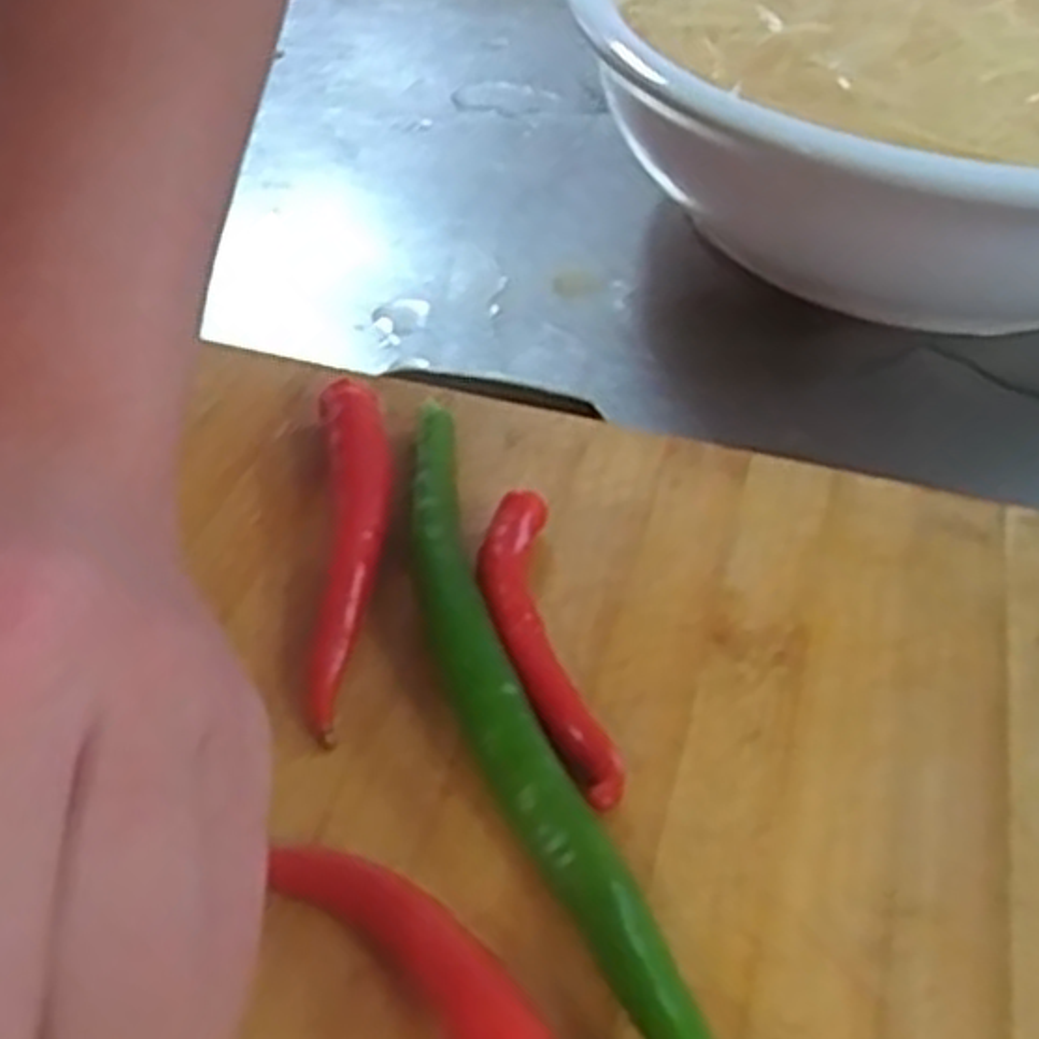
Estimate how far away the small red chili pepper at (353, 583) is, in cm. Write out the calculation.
Opposite edges: (348, 377), (331, 743)
Real span ≈ 7.9 cm
Span in pixels = √((348 - 331)² + (743 - 377)²) = 366 px
Focal length ≈ 1210 px
Depth = focal length · real span / span in pixels = 1210 · 7.9 / 366 = 26.1 cm
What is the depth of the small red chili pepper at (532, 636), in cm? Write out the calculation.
Opposite edges: (510, 490), (603, 812)
Real span ≈ 6.5 cm
Span in pixels = √((603 - 510)² + (812 - 490)²) = 335 px
Depth = focal length · real span / span in pixels = 1210 · 6.5 / 335 = 23.5 cm
